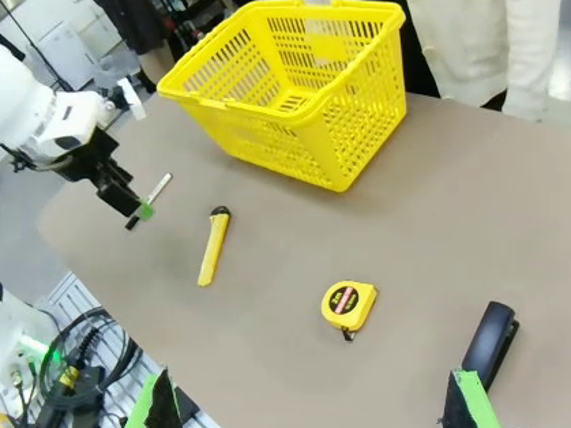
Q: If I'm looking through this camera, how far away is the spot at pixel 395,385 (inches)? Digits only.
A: 20.9
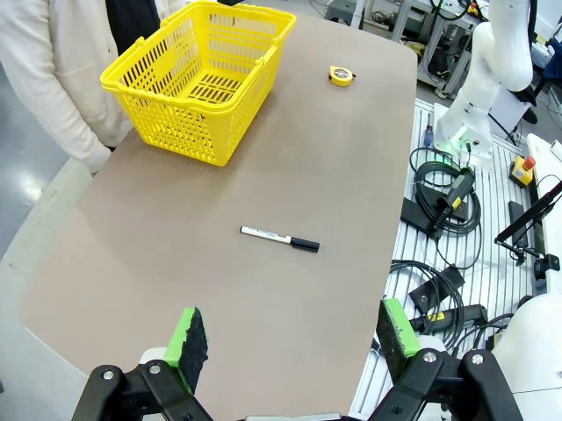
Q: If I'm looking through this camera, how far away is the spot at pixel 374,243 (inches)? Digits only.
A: 22.0
